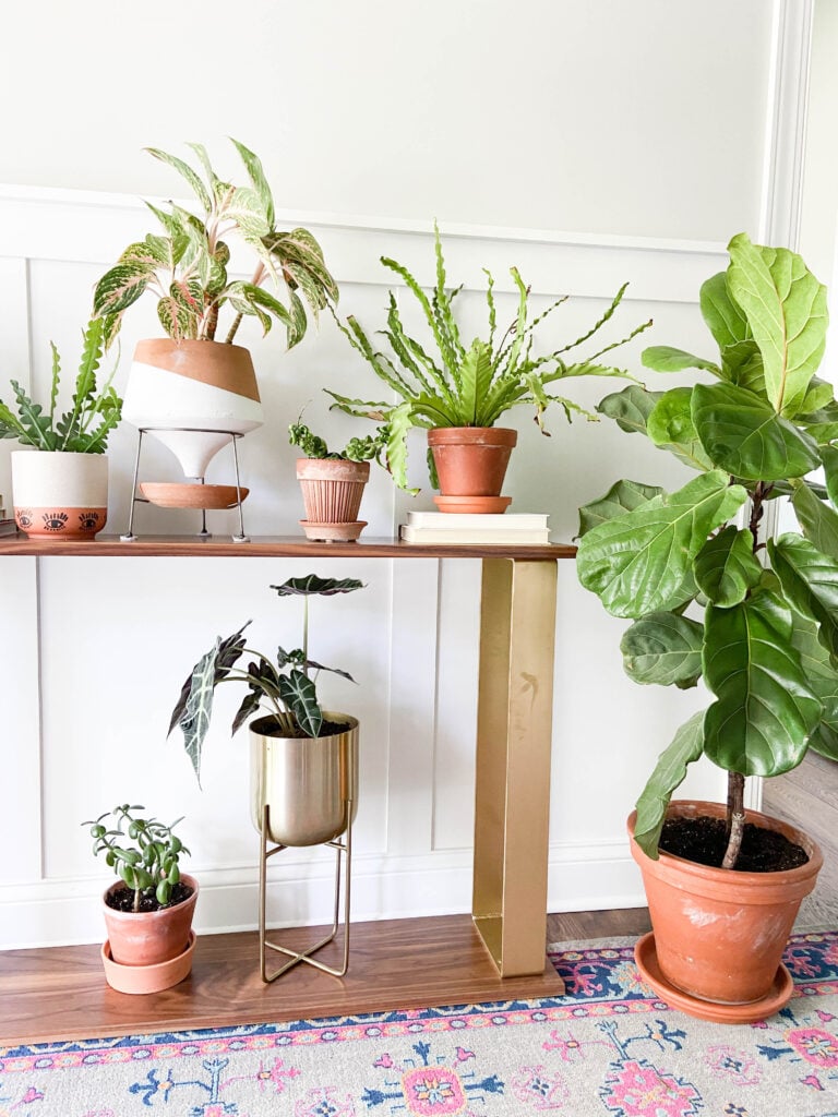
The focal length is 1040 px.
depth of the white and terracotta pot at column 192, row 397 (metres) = 1.64
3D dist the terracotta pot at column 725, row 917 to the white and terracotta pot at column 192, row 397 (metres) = 1.20
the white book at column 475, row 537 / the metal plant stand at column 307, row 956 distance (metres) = 0.82
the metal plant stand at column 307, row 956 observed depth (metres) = 1.86
